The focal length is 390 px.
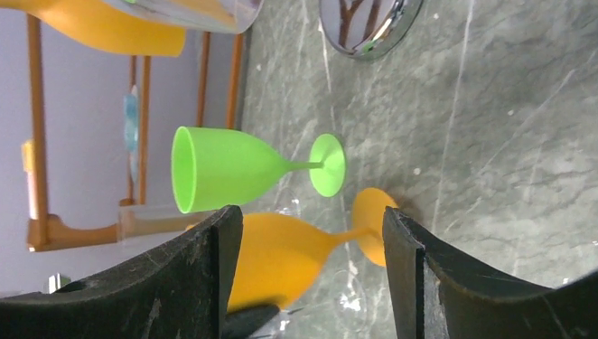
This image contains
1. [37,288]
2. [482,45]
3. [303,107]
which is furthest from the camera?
[37,288]

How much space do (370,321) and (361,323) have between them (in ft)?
0.049

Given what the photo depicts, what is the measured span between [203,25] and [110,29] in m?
0.154

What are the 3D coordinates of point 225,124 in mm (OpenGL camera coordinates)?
(-130, 80, -708)

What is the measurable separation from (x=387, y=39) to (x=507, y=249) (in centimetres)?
20.7

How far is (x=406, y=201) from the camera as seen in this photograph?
351 millimetres

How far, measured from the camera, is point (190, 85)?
0.858m

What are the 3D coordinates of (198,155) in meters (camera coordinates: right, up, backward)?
(-0.086, 0.013, -0.346)

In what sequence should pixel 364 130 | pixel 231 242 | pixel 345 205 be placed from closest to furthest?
pixel 231 242
pixel 364 130
pixel 345 205

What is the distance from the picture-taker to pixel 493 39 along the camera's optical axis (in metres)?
0.272

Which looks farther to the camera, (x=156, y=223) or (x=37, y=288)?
(x=37, y=288)

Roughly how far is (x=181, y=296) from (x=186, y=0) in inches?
6.48

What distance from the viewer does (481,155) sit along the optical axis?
0.283 meters

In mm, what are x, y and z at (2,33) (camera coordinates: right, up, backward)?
(-554, 254, -767)

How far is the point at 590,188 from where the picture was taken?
220 mm

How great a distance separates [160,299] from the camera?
0.264ft

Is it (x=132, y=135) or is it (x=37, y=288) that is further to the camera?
(x=37, y=288)

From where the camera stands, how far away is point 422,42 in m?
0.330

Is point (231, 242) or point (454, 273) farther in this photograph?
point (231, 242)

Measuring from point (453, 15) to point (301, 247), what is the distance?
0.218 m

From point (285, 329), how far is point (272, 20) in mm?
448

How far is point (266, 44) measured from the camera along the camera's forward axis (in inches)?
23.35

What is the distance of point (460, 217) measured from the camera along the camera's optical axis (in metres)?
0.301
